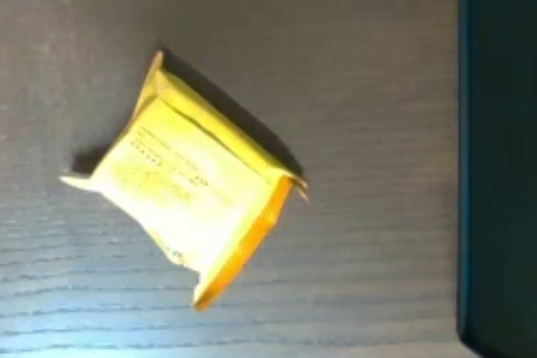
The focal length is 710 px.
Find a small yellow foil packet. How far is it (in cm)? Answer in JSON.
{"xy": [186, 173], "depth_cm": 24.8}
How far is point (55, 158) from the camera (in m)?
0.274
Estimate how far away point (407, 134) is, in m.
0.278
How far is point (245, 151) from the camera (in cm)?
25.3
